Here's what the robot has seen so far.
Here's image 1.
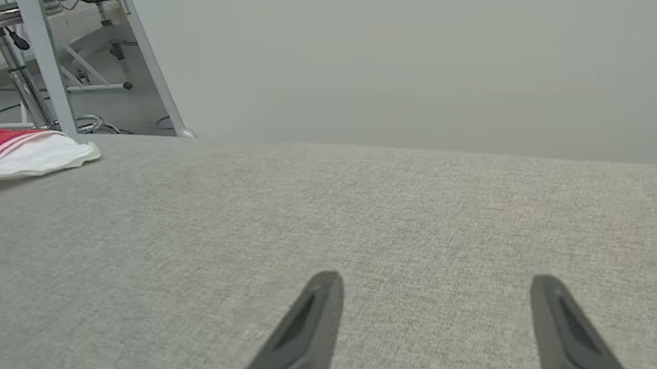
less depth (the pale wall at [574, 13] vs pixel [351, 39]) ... the pale wall at [574, 13]
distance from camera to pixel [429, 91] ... 0.543 m
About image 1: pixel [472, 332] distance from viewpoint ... 0.151 m
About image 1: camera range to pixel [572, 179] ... 0.244 m
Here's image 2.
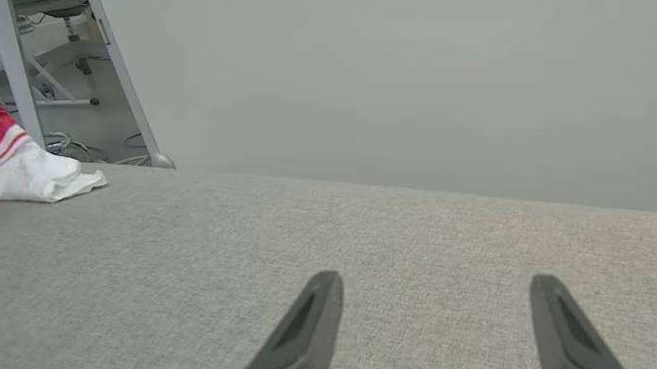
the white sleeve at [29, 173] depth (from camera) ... 0.450 m
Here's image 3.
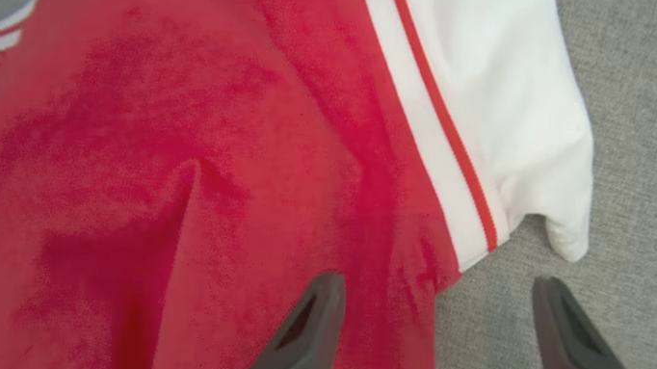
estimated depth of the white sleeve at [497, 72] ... 0.138 m
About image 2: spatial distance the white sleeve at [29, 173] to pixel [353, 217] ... 0.296 m
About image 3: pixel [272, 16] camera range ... 0.149 m
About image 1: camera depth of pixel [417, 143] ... 0.584 m
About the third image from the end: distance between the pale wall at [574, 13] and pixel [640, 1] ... 0.055 m
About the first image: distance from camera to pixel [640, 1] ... 0.379 m
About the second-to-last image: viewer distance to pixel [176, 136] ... 0.841 m
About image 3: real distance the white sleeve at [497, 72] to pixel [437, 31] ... 0.022 m
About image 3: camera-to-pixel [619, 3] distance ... 0.152 m
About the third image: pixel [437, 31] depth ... 0.146 m
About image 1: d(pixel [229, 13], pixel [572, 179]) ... 0.535 m
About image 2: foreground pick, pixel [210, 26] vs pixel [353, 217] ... pixel [353, 217]
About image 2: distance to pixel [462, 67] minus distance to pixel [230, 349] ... 0.295 m
